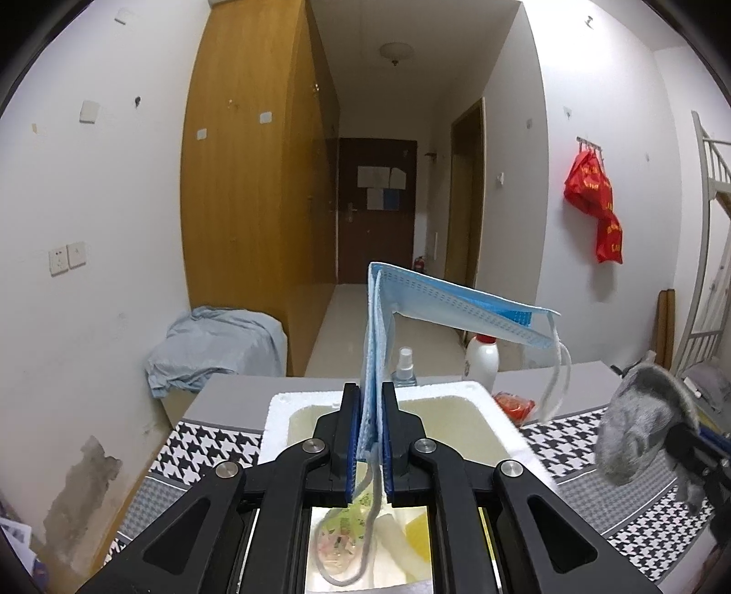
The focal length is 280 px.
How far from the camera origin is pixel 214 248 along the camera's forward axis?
1.264m

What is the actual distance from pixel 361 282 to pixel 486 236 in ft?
7.582

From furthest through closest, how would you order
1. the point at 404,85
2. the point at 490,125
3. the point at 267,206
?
the point at 404,85 → the point at 490,125 → the point at 267,206

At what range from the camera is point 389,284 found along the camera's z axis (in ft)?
0.416

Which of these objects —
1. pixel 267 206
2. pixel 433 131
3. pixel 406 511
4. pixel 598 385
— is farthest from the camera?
pixel 433 131

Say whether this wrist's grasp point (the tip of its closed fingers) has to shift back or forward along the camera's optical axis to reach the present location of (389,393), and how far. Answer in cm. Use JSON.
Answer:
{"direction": "back", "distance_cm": 2.3}

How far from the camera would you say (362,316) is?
2863mm

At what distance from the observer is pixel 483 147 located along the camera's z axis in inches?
66.95

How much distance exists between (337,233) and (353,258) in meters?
0.416

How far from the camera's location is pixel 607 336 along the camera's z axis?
135.2 cm

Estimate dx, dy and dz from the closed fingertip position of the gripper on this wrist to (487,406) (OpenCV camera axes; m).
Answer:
(0.098, 0.037, 0.076)

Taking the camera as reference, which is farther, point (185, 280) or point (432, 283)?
point (185, 280)

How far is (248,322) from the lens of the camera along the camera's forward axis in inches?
50.10

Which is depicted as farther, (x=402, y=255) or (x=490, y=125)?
(x=402, y=255)

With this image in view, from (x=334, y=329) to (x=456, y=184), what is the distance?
1852 millimetres

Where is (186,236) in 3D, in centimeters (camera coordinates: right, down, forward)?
(-96.9, -43.2, 123.2)

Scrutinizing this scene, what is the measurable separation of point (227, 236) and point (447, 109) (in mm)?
2660

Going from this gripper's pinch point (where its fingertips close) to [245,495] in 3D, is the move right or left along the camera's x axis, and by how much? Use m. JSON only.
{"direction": "left", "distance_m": 0.033}

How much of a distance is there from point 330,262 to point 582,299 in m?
2.606

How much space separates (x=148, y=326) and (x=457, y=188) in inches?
107.23

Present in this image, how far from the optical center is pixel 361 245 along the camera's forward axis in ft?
12.376

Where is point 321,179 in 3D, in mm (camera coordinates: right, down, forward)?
(-411, -1224, 2262)

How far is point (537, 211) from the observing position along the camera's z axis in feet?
3.907

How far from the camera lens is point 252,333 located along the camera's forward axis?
1.212 meters

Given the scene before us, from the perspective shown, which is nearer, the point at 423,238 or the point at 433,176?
the point at 433,176

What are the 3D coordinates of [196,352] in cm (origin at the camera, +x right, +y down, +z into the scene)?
(-73.2, 14.6, 103.7)

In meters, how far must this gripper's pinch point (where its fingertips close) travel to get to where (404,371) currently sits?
0.249
